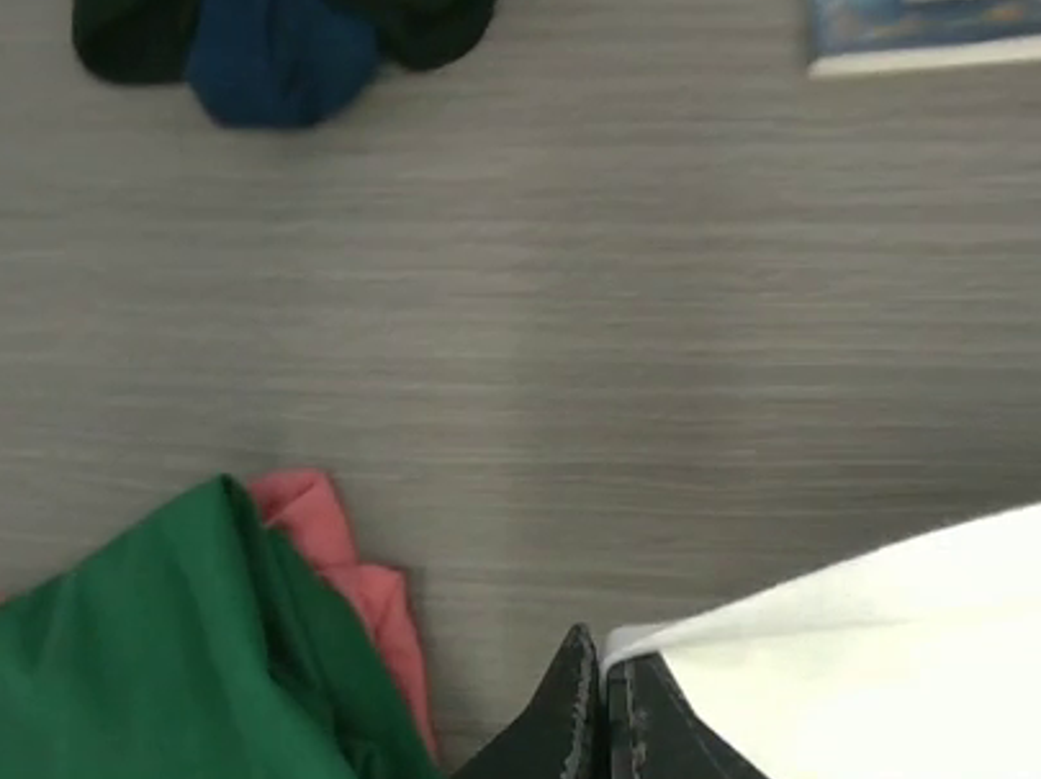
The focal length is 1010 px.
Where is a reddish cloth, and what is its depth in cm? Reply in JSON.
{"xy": [299, 500], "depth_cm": 42.2}
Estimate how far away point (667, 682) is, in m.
0.12
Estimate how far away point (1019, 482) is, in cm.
40.0
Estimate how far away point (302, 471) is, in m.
0.43
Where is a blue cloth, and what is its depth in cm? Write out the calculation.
Location: (281, 60)
Opposite edges: (205, 106), (328, 4)
Apparent size = √((328 - 205)² + (106 - 4)²) = 160 px
Physical size ≈ 6.5 cm
Distance = focal length · physical size / apparent size = 1010 · 6.5 / 160 = 41.0 cm
